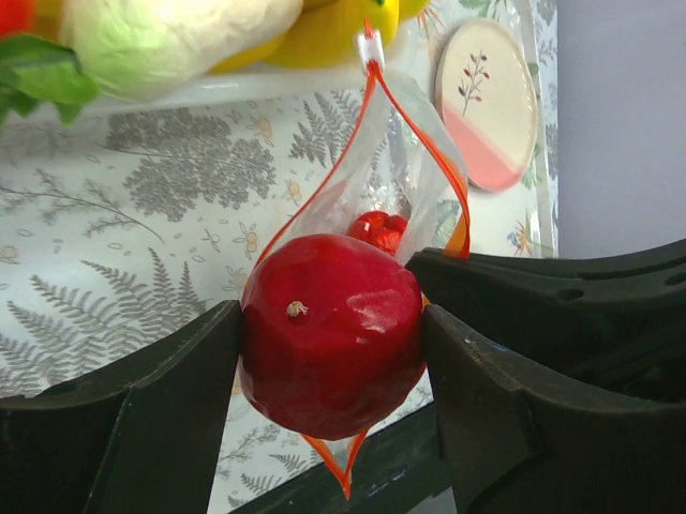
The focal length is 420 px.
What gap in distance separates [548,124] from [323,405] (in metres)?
0.684

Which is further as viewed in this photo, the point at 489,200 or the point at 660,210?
the point at 660,210

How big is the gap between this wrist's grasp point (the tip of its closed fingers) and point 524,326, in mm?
84

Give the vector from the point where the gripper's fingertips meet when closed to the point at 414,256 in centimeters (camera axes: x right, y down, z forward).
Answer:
(4.1, -2.0, 6.3)

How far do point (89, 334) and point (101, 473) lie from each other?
0.258m

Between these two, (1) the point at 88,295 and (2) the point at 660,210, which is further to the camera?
(2) the point at 660,210

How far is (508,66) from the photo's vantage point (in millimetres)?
548

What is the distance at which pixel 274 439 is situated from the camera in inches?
15.01

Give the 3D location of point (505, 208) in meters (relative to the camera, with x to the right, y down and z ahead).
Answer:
(0.236, -0.073, 0.579)

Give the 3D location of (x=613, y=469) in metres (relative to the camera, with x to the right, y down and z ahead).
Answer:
(0.035, 0.026, 0.051)

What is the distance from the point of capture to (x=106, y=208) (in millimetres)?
284

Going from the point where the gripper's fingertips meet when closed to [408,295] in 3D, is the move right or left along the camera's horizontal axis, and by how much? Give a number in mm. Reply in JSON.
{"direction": "right", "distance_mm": 26}

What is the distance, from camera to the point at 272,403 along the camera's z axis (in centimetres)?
13.4

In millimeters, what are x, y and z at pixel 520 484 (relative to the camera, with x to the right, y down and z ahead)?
(31, 38, 70)

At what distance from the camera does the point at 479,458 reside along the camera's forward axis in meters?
0.088

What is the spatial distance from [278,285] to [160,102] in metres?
0.125

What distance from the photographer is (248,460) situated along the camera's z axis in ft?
1.199

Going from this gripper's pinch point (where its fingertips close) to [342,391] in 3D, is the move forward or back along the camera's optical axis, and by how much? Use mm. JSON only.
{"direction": "back", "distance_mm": 23}

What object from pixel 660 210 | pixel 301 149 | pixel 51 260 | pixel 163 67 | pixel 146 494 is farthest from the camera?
pixel 660 210

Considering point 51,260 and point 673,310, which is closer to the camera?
point 673,310

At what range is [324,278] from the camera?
0.440ft

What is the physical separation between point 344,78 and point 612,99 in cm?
59.0

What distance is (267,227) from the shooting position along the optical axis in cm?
36.2

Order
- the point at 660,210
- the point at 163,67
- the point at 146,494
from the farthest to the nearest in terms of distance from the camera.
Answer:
the point at 660,210, the point at 163,67, the point at 146,494

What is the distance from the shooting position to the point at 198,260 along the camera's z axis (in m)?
0.326

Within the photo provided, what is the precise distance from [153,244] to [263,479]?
0.231m

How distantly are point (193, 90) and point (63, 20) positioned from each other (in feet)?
0.220
